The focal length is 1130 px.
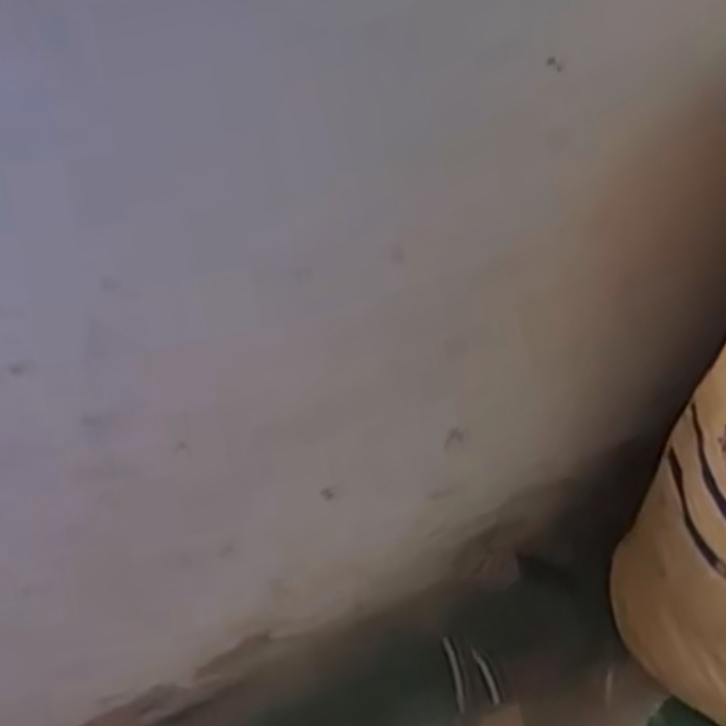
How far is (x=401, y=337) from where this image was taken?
1033 mm

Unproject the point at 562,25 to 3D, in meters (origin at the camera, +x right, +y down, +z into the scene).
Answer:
(0.157, -0.264, 0.894)

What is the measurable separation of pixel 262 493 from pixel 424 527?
0.352 m

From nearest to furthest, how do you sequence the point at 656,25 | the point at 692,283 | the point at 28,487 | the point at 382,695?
the point at 28,487 < the point at 656,25 < the point at 692,283 < the point at 382,695

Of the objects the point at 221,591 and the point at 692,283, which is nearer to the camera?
the point at 221,591

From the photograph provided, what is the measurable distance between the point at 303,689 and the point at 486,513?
320mm

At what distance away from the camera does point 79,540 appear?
0.931 m

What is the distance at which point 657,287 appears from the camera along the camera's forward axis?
4.002ft

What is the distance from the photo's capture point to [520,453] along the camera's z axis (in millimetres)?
1324

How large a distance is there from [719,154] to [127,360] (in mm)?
652

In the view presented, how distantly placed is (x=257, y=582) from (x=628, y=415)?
55.6 centimetres

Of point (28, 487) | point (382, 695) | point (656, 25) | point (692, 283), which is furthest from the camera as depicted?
point (382, 695)

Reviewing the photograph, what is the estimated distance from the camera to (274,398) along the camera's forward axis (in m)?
0.941

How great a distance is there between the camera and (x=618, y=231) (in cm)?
115.8

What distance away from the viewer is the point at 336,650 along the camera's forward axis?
143.9 cm

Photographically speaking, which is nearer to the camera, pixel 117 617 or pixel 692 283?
pixel 117 617

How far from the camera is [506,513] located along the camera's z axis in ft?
4.792

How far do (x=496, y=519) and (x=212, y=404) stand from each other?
654 mm

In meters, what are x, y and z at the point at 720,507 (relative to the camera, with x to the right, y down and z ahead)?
(0.333, 0.135, 1.027)

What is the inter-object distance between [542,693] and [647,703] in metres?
0.134

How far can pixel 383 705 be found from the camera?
4.659 ft

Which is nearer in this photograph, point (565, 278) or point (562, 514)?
point (565, 278)

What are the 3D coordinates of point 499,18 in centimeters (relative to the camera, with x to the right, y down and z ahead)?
(10.3, -25.9, 86.2)
